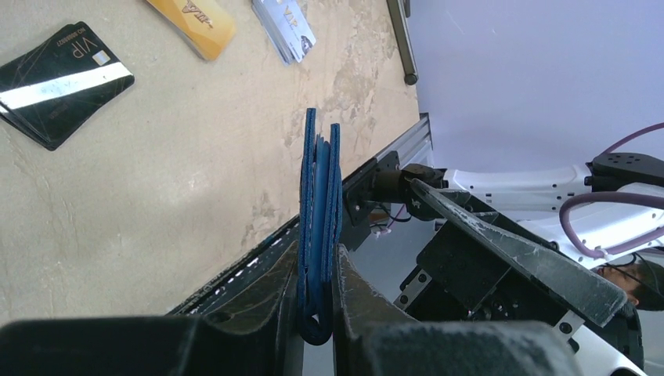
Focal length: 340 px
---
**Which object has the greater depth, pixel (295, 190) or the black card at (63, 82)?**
Pixel (295, 190), it's more distant.

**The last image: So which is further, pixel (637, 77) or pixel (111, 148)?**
Pixel (637, 77) is further.

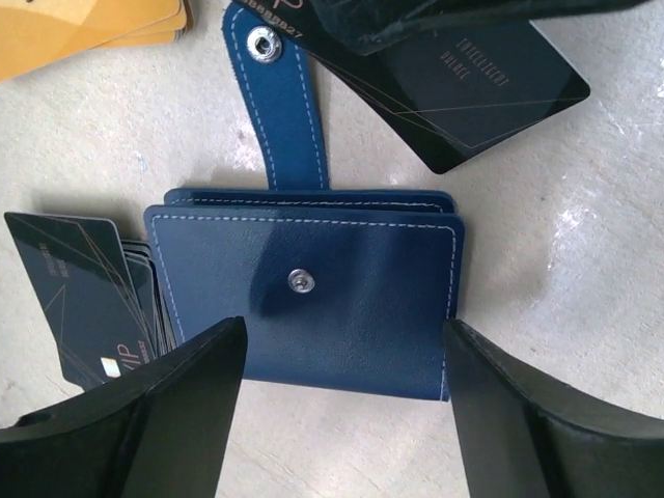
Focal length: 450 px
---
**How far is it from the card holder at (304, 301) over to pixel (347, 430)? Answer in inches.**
About 3.2 inches.

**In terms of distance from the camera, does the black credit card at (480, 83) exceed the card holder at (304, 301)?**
no

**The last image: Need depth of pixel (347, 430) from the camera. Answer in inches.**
About 7.9 inches from the camera.

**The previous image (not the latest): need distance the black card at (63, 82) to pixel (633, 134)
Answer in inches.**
Somewhere around 33.3 inches.

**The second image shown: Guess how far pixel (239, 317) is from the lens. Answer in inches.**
That's 5.6 inches.

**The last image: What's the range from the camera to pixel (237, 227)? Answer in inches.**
It's 5.8 inches away.

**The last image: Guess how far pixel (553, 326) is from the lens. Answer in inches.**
Around 5.8 inches.

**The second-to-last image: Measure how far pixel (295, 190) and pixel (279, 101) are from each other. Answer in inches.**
My estimate is 5.0 inches.

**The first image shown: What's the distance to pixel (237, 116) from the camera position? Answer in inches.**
Its depth is about 15.8 inches.

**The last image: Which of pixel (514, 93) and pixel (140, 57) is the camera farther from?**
pixel (140, 57)

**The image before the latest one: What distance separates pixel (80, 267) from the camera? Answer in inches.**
Around 11.2 inches.

